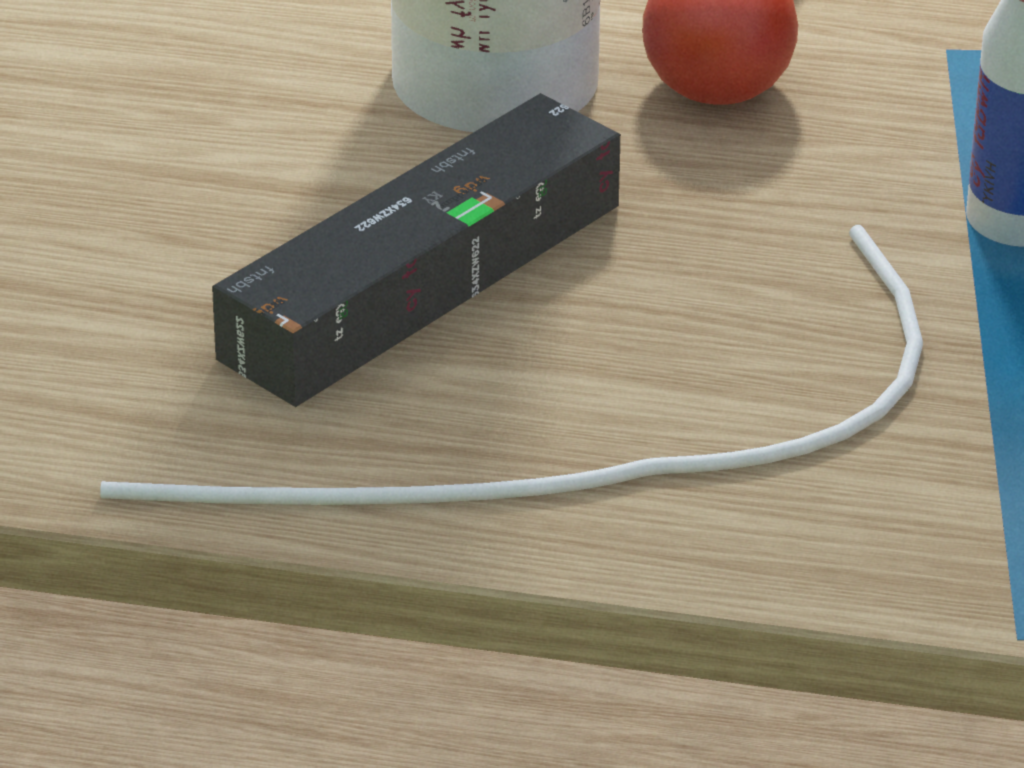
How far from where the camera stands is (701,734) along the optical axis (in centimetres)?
261.6

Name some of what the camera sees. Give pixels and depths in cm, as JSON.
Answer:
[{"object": "box", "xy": [415, 249], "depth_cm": 148.7}]

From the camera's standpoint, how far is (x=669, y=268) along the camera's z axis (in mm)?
1541

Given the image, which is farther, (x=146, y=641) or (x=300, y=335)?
(x=146, y=641)

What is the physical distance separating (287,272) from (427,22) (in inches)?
6.65

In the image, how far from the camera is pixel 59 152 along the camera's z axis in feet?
5.262

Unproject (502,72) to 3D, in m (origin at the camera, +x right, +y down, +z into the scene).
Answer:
(-0.004, -0.128, 1.599)

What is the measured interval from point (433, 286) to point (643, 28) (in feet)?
0.610

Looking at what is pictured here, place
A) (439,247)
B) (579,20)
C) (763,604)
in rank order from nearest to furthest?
(763,604) → (439,247) → (579,20)

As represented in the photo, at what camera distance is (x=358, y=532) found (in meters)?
1.409

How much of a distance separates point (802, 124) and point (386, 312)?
23.4 cm

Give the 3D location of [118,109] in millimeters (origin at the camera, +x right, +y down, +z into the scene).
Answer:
(-165, -115, 1630)

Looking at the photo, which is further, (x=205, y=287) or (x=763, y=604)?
(x=205, y=287)

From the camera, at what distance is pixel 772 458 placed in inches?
56.67

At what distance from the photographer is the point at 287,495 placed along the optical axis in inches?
55.81

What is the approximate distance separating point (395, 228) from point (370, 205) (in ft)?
0.061

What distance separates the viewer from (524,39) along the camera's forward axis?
159.1cm

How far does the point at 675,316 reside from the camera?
4.973 ft
